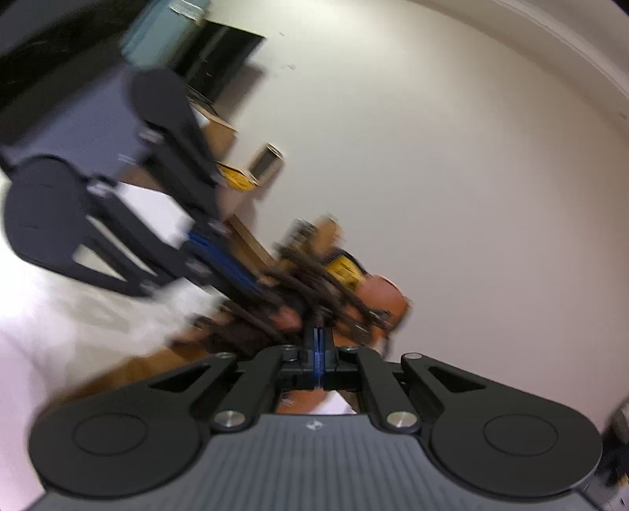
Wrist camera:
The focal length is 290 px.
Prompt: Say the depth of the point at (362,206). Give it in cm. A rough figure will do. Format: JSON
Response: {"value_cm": 177}

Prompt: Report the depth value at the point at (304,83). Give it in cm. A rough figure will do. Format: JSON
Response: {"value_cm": 191}

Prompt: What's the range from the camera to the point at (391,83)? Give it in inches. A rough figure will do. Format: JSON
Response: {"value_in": 64}

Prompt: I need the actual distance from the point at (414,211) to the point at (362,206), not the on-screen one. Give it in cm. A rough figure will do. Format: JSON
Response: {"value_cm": 33}

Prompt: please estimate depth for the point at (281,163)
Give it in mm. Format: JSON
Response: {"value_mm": 2017}

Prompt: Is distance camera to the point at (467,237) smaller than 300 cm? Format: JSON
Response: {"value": true}

